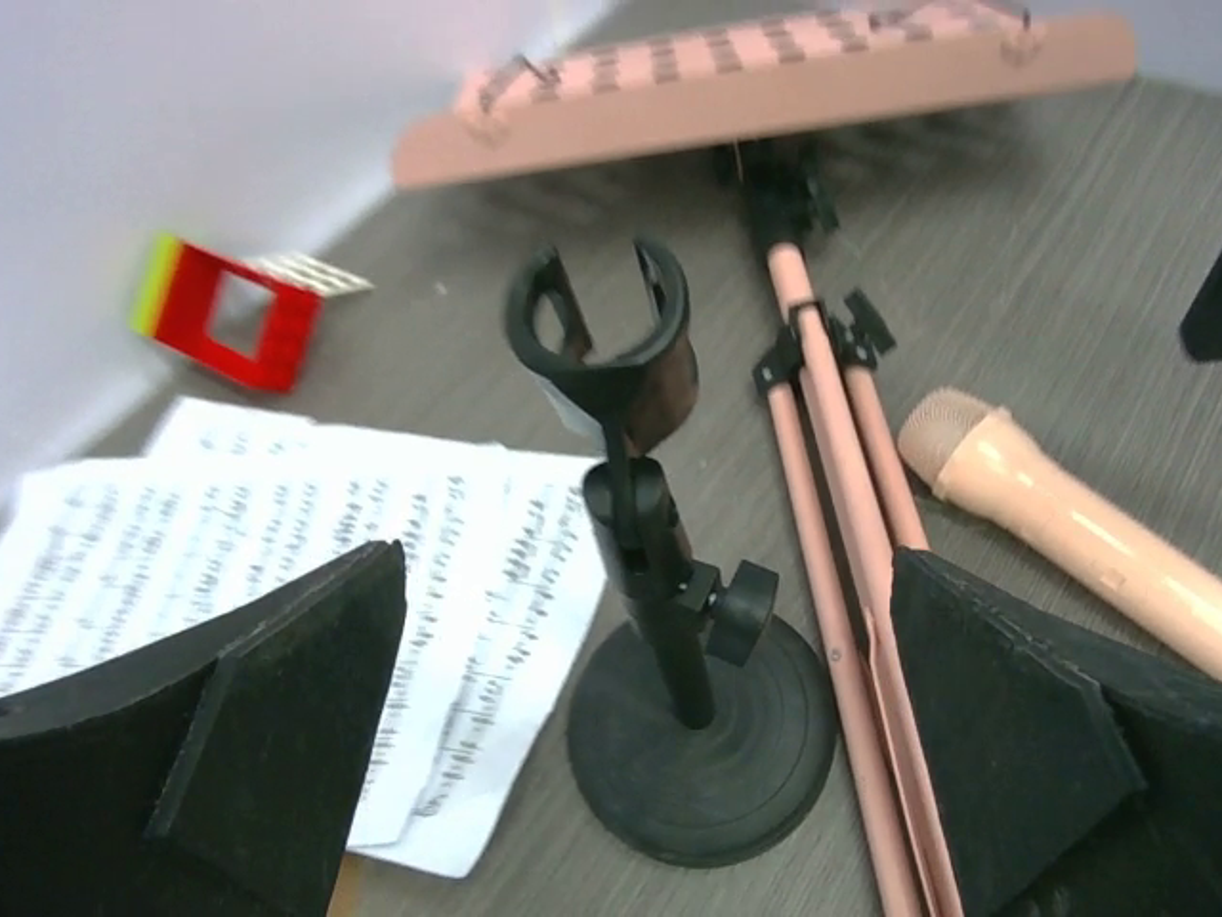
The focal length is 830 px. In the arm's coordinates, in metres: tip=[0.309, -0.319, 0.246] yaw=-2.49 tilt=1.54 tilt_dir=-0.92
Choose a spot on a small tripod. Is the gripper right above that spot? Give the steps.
Small tripod: pixel (703, 744)
Where the gripper would land: (739, 842)
Gap right in the image ≈ -0.011 m
Gap up in the image ≈ 0.036 m
Image right, in the arm's axes = (cos(yaw), sin(yaw)) = (cos(-2.49), sin(-2.49)) = (-0.795, -0.606)
Image up, in the arm's axes = (-sin(yaw), cos(yaw)) = (0.606, -0.795)
Move = gap right × image right + gap up × image up = -0.011 × (-0.795, -0.606) + 0.036 × (0.606, -0.795) = (0.031, -0.022) m
Target = tip + move = (0.309, -0.319) + (0.031, -0.022) = (0.340, -0.341) m
Distance to move = √(0.031² + (-0.022)²) = 0.038 m
Lined up (within 0.02 m)? 0.038 ≥ 0.02, so no
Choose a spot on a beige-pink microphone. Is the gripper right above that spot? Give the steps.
Beige-pink microphone: pixel (984, 467)
Where the gripper would land: (739, 842)
Gap right in the image ≈ 0.117 m
Gap up in the image ≈ 0.141 m
Image right, in the arm's axes = (cos(yaw), sin(yaw)) = (cos(-2.49), sin(-2.49)) = (-0.795, -0.606)
Image up, in the arm's axes = (-sin(yaw), cos(yaw)) = (0.606, -0.795)
Move = gap right × image right + gap up × image up = 0.117 × (-0.795, -0.606) + 0.141 × (0.606, -0.795) = (-0.008, -0.183) m
Target = tip + move = (0.309, -0.319) + (-0.008, -0.183) = (0.301, -0.502) m
Distance to move = √((-0.008)² + (-0.183)²) = 0.183 m
Lined up (within 0.02 m)? 0.183 ≥ 0.02, so no
